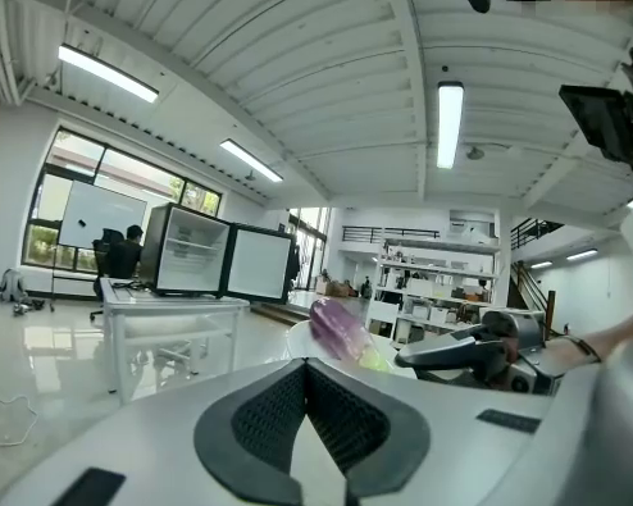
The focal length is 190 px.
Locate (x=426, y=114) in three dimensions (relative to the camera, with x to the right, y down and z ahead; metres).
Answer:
(1.209, -1.514, 1.745)

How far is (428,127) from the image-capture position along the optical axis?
191.6 centimetres

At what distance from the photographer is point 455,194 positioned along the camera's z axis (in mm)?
3156

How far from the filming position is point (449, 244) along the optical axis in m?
2.669

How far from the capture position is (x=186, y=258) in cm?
109.7

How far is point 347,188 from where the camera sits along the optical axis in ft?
13.099

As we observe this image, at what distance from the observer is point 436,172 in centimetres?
275.1

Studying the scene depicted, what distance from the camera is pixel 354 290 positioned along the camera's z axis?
4.452 metres

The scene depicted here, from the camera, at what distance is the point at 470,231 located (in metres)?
2.655

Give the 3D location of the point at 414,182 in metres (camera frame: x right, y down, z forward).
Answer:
(1.770, -1.278, 3.245)

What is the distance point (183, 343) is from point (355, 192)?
4.025 meters

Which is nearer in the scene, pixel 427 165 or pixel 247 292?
pixel 247 292

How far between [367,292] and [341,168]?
2740 millimetres

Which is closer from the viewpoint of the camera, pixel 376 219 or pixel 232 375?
pixel 232 375

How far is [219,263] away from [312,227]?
3.690m

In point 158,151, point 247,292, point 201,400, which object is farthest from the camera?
point 158,151

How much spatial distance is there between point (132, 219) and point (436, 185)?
5364mm

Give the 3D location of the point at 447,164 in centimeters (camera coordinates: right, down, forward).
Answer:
(158.0, -107.0, 201.4)

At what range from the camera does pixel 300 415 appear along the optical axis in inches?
3.51

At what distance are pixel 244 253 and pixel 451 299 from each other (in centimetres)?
295.8

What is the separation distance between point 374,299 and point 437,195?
90.01 inches

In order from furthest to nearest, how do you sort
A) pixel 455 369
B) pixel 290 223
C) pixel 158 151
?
pixel 290 223
pixel 158 151
pixel 455 369

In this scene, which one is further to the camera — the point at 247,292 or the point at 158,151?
the point at 158,151
